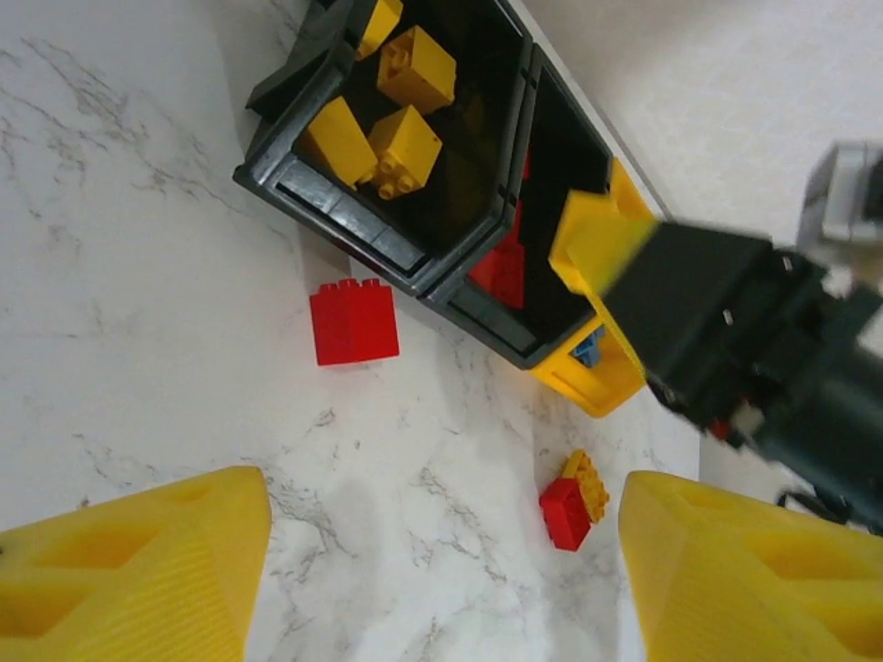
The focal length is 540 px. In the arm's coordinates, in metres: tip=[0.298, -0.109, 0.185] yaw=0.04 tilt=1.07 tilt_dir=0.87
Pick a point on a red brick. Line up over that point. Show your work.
Red brick: at (355, 322)
Going straight down, the gripper lands at: (95, 457)
Error right in the picture ≈ 0.099 m
Error up in the picture ≈ 0.066 m
Picture right, in the arm's axes = (cos(yaw), sin(yaw)) = (cos(0.04), sin(0.04)) = (0.999, 0.040)
Picture up, in the arm's axes = (-sin(yaw), cos(yaw)) = (-0.040, 0.999)
Move = error right × picture right + error up × picture up = 0.099 × (0.999, 0.040) + 0.066 × (-0.040, 0.999) = (0.096, 0.070) m
New position = tip + move = (0.298, -0.109) + (0.096, 0.070) = (0.394, -0.039) m
Length of the move = √(0.096² + 0.070²) = 0.119 m
Lined up before moving (within 0.02 m)? 0.119 ≥ 0.02, so no
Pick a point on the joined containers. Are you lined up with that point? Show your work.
Joined containers: at (324, 221)
Going straight down, the gripper lands at: (95, 457)
Error right in the picture ≈ 0.075 m
Error up in the picture ≈ 0.111 m
Picture right, in the arm's axes = (cos(yaw), sin(yaw)) = (cos(0.04), sin(0.04)) = (0.999, 0.040)
Picture up, in the arm's axes = (-sin(yaw), cos(yaw)) = (-0.040, 0.999)
Move = error right × picture right + error up × picture up = 0.075 × (0.999, 0.040) + 0.111 × (-0.040, 0.999) = (0.070, 0.114) m
New position = tip + move = (0.298, -0.109) + (0.070, 0.114) = (0.368, 0.005) m
Length of the move = √(0.070² + 0.114²) = 0.134 m
Lined up (within 0.02 m)? 0.134 ≥ 0.02, so no
